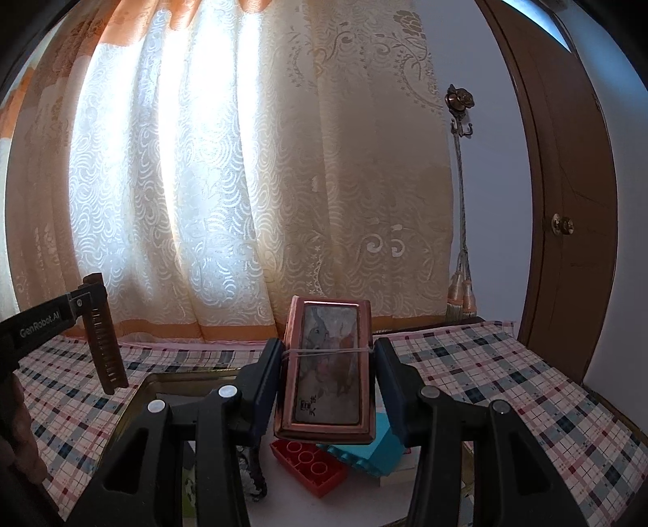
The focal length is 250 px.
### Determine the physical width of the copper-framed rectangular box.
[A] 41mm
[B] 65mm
A

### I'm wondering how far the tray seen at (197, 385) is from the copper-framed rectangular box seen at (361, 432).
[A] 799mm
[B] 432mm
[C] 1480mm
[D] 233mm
D

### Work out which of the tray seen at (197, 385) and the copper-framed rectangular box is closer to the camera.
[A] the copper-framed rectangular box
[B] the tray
A

